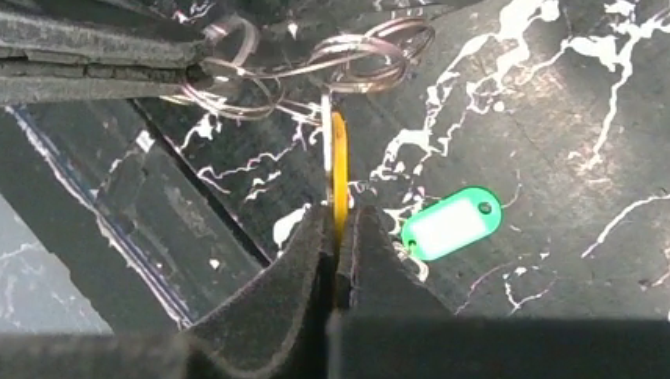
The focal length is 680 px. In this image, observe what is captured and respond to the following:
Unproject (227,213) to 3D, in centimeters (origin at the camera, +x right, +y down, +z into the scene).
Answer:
(-5.5, 1.2, 36.1)

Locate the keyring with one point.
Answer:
(343,55)

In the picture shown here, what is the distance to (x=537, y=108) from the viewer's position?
26.5 centimetres

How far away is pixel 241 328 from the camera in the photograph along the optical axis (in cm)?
8.2

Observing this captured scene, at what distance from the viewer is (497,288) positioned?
30.1 centimetres

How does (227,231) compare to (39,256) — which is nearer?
(227,231)

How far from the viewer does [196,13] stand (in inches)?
12.63

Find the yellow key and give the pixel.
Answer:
(337, 166)

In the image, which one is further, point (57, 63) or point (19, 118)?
point (19, 118)

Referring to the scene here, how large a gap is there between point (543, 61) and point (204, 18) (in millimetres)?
159

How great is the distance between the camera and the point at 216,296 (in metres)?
0.38

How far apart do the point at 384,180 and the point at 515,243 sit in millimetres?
64

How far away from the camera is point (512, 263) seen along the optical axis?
29.3 centimetres

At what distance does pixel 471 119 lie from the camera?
0.28m

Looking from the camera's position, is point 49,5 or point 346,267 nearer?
point 346,267

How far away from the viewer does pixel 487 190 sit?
28.7 centimetres

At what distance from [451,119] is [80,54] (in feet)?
0.56

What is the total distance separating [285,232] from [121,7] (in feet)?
0.64

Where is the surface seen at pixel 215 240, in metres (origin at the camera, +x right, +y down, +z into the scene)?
(-0.063, 0.026, 0.367)
